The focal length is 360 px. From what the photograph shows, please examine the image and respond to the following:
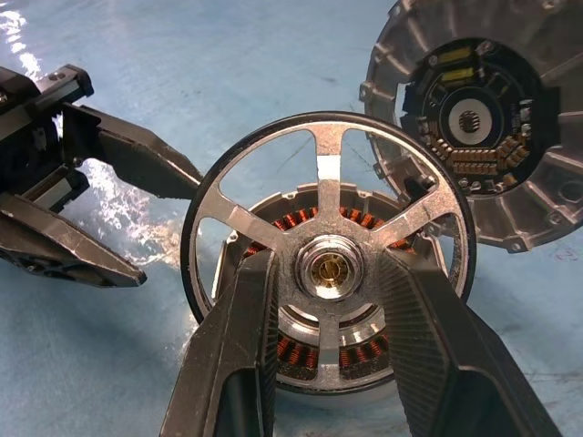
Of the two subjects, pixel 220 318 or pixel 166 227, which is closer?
pixel 220 318

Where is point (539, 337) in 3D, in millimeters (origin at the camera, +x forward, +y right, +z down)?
(155, 111, 52)

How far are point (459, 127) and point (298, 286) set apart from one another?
0.083 metres

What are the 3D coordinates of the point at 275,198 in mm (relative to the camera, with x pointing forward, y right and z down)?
(153, -5, -9)

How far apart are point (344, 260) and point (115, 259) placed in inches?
3.17

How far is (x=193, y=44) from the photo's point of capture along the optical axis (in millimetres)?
344

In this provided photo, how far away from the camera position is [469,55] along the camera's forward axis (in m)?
0.113

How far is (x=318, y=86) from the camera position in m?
0.289

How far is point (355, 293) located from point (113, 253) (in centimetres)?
8.6

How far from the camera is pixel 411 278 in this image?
77 millimetres

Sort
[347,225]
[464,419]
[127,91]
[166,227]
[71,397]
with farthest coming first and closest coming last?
[127,91] → [166,227] → [71,397] → [347,225] → [464,419]

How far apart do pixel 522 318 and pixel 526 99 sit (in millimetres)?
104

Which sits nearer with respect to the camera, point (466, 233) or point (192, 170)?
point (466, 233)

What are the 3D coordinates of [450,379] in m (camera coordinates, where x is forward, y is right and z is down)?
(0.060, 0.027, 0.027)

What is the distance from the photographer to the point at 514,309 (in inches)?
6.46

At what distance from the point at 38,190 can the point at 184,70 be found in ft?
0.662

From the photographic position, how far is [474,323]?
6.6 cm

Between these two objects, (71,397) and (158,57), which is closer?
(71,397)

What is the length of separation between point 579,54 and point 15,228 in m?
0.178

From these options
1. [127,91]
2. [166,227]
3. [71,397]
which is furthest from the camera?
[127,91]

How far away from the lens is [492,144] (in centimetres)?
12.0

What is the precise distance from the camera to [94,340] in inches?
6.61

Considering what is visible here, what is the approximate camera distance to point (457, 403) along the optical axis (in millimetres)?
61
